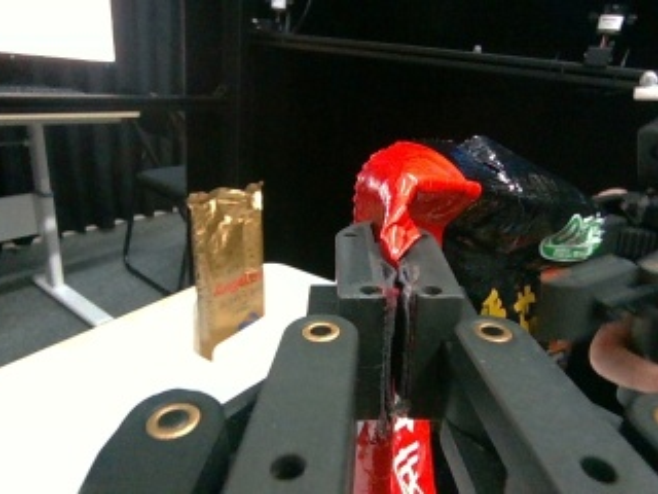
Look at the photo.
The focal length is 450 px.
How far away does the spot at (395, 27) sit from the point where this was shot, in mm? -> Estimated at 1253 millimeters.
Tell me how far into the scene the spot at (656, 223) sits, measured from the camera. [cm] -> It's about 20.6 centimeters away.
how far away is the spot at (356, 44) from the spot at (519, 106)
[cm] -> The distance is about 44.8 centimeters.
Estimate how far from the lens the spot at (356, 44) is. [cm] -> Looks like 117.0 centimeters.
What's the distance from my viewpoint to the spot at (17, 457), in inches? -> About 13.7 inches.
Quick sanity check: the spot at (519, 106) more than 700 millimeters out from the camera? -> yes
